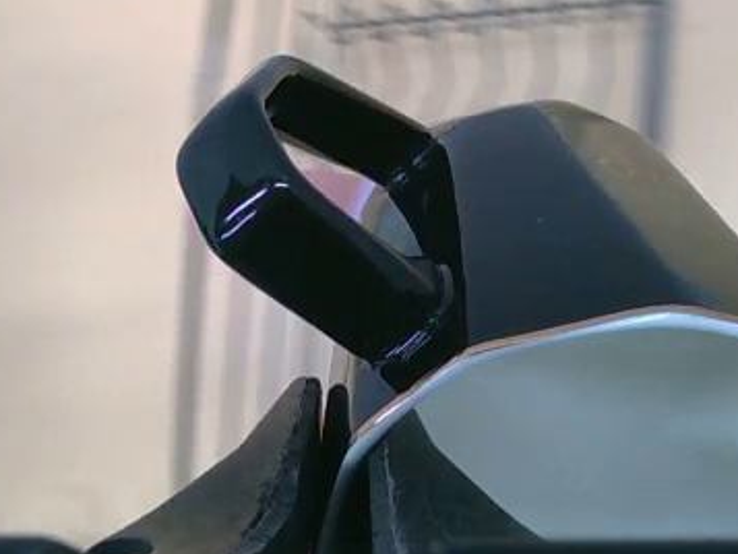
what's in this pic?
A dark, faceted mug with a glossy black handle and a pale interior, with gripper fingers at its rim and a blurry rack-like frame behind.

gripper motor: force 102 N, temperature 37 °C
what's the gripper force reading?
The gripper force reads 102 N.

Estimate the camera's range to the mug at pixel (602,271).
10.4 centimetres

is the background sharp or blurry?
Blurry

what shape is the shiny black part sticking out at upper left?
Angular loop

